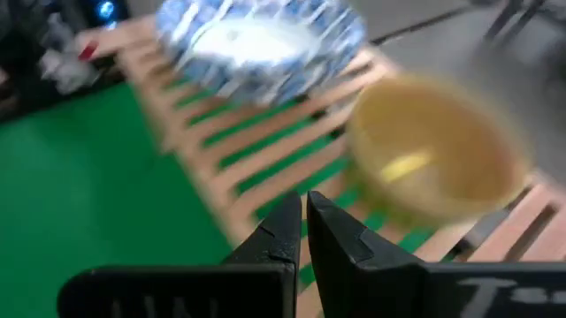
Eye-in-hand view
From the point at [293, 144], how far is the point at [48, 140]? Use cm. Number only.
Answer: 43.3
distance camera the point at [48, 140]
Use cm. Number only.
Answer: 46.3
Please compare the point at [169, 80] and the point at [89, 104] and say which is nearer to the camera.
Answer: point at [169, 80]
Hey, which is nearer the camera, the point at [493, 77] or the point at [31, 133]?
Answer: point at [31, 133]
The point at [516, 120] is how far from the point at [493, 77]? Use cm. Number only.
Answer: 47.4
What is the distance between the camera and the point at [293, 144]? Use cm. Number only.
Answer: 27.3
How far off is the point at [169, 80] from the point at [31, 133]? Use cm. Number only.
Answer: 33.4
